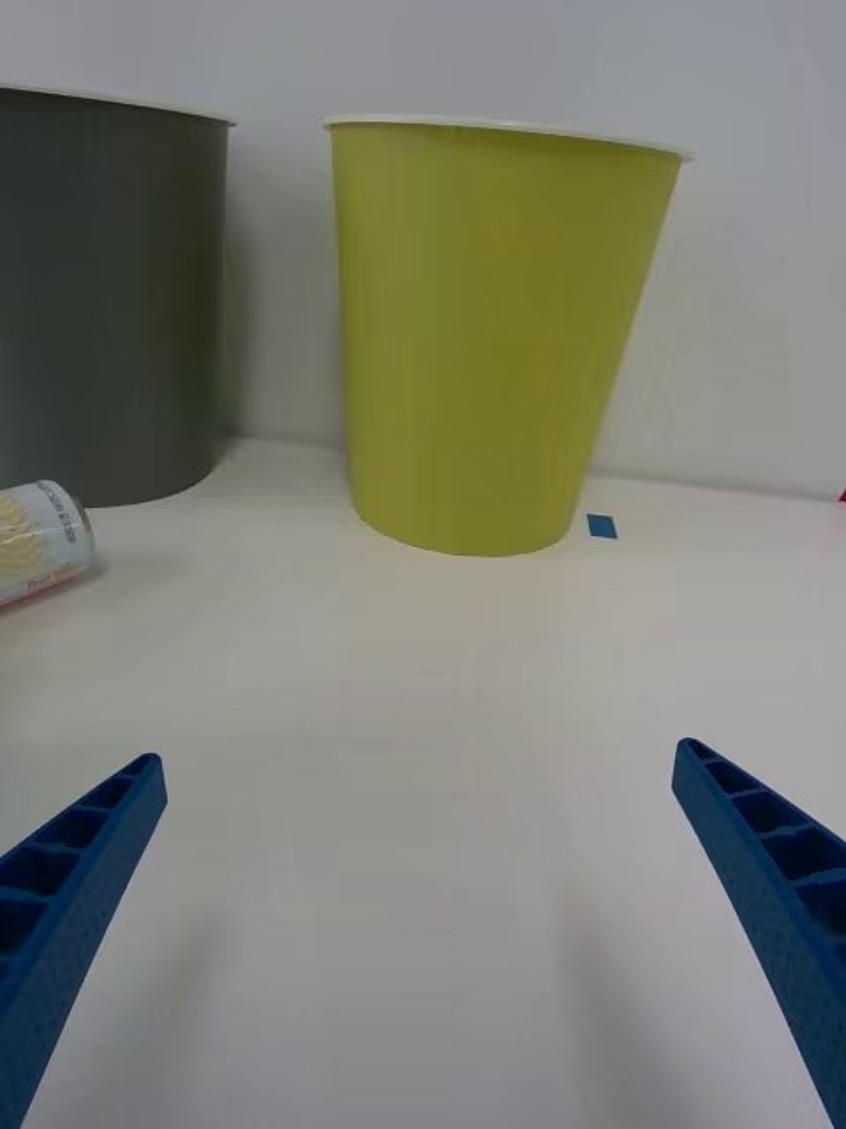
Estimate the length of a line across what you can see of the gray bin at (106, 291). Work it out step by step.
True size ≈ 22.6 cm
Edge pixels: (114, 103), (114, 505)
Size in the image = 505 − 103 = 402 px
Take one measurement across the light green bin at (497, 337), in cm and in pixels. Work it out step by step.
True size ≈ 22.8 cm
Edge pixels: (473, 557), (506, 128)
Size in the image = √((506 − 473)² + (557 − 128)²) = 430 px
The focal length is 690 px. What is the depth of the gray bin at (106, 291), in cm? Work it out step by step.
Depth = focal length × true size ÷ size in the image = 690 × 22.6 ÷ 402 = 38.8 cm
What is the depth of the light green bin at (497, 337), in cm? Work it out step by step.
Depth = focal length × true size ÷ size in the image = 690 × 22.8 ÷ 430 = 36.6 cm
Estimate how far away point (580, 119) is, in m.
0.463
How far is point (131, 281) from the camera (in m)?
0.391
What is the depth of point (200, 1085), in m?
0.172
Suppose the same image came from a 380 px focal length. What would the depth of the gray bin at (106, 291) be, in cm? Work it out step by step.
Depth = focal length × true size ÷ size in the image = 380 × 22.6 ÷ 402 = 21.4 cm
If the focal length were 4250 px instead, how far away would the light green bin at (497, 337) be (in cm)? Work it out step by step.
Depth = focal length × true size ÷ size in the image = 4250 × 22.8 ÷ 430 = 225.3 cm
